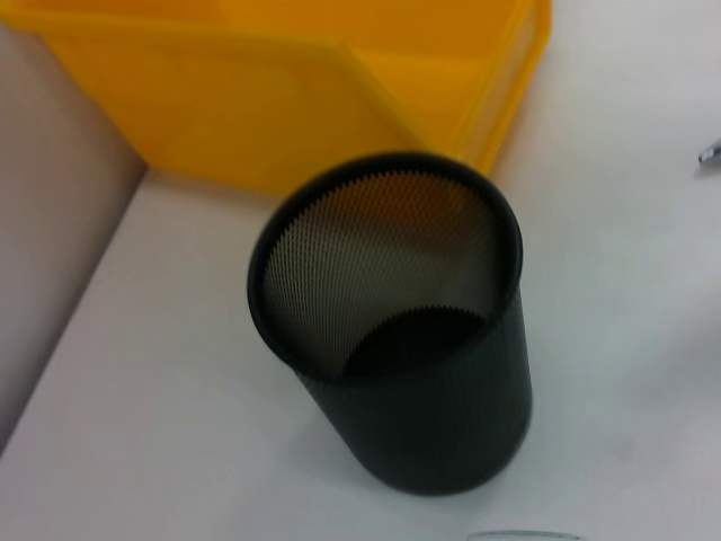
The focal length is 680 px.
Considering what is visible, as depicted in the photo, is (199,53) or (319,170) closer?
(199,53)

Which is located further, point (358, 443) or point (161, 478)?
point (161, 478)

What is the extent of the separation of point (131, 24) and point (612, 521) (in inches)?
10.37

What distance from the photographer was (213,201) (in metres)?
0.386

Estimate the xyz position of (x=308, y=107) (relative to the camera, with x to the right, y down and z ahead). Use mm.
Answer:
(-18, -68, 281)

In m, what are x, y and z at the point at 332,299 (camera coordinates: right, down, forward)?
(-0.008, 0.010, 0.267)

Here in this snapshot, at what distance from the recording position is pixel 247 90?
0.949ft

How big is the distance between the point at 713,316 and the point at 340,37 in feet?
0.838

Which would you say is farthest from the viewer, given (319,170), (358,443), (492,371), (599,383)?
(319,170)

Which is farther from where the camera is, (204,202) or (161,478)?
(204,202)

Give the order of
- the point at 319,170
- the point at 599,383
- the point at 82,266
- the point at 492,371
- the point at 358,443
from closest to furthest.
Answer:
the point at 492,371 → the point at 358,443 → the point at 599,383 → the point at 319,170 → the point at 82,266

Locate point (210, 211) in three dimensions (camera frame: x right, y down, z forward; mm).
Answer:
(-79, -34, 383)

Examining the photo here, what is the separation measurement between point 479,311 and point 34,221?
22.6 cm

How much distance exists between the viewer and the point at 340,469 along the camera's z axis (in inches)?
11.06

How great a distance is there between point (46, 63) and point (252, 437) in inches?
8.36

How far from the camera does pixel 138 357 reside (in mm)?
339

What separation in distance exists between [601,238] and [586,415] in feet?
0.276

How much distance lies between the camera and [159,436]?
0.311m

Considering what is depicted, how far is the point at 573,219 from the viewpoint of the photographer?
12.51 inches

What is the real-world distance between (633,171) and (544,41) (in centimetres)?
7.8

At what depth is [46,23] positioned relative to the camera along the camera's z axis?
30.4 centimetres

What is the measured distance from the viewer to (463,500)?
0.261 meters

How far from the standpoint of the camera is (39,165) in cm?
34.9
